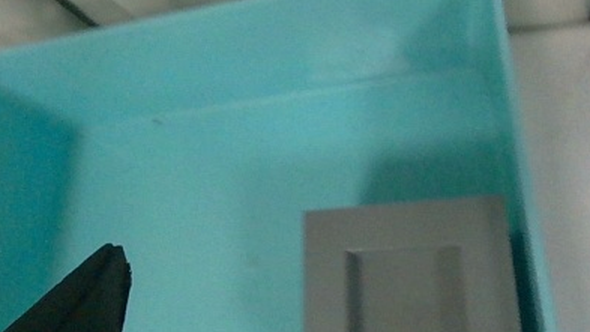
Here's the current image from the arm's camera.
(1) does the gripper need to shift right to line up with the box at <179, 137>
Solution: no
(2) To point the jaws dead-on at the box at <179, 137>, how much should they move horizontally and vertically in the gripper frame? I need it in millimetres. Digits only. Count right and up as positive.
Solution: [-92, -154]
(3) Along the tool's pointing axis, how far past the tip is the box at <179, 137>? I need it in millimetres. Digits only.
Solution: 279
